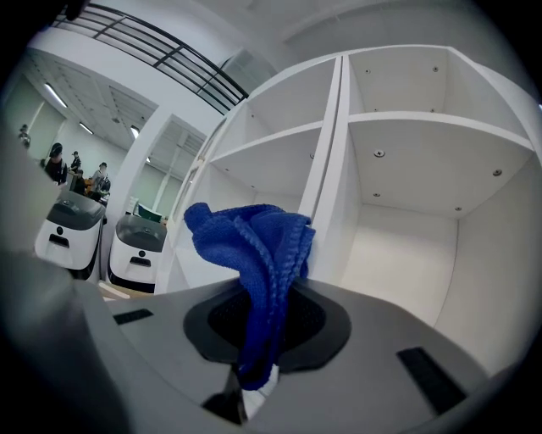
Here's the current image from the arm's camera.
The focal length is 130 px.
Say the depth of the cloth at [253, 247]. I need it in centimeters.

approx. 7.4 cm

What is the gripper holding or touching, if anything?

A blue cloth

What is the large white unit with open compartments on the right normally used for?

It is normally used for storing or displaying things.

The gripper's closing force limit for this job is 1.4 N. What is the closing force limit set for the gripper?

1.4 N

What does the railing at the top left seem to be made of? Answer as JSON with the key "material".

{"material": "metal"}

